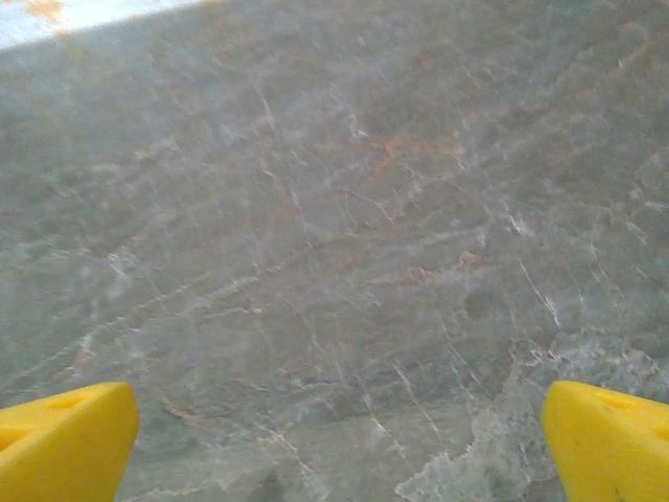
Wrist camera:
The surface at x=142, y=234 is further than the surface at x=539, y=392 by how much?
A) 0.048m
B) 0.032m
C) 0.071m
C)
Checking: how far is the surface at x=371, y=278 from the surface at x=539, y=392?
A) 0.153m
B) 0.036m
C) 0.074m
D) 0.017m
C)
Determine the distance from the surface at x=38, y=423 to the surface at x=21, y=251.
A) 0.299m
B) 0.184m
B)
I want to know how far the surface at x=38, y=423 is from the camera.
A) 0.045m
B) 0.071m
B)
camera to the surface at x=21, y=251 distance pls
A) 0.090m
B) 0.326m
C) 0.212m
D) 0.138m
C)
